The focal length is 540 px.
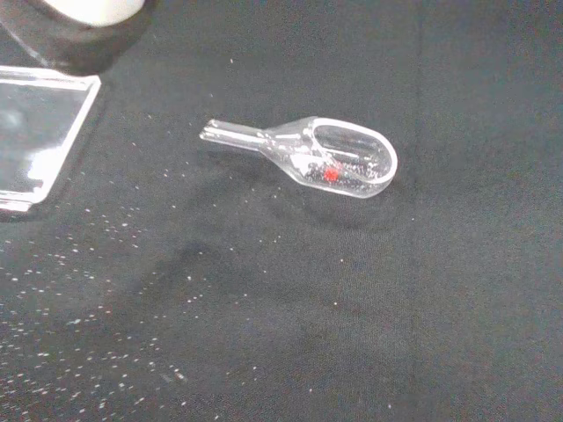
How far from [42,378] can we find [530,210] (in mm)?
244

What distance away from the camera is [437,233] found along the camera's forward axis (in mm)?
270

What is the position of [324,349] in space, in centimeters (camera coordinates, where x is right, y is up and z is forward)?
(1.8, -6.1, 23.7)

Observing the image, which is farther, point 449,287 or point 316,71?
point 316,71

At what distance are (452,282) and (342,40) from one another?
0.185m

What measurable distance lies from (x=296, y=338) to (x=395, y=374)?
0.045 m

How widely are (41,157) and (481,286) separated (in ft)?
0.795

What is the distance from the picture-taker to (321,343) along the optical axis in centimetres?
23.9

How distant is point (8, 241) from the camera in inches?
10.80

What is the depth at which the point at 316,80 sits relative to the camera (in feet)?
1.104

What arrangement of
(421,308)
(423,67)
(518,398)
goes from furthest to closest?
(423,67) → (421,308) → (518,398)

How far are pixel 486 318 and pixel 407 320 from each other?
0.035m

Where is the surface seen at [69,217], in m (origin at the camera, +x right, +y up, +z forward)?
(-0.111, -0.003, 0.282)

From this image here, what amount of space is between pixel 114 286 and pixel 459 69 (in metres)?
0.241

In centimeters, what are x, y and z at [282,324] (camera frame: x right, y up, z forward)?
(-0.1, -5.1, 24.4)

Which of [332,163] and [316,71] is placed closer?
[332,163]

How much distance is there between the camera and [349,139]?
0.286 m

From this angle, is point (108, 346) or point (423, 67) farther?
point (423, 67)

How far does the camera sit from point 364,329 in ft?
0.794

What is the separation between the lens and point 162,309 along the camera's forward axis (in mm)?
250

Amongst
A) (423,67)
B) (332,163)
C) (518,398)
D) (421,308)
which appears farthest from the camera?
(423,67)

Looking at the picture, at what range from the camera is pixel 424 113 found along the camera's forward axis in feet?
1.041

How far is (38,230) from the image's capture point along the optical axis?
0.911 feet
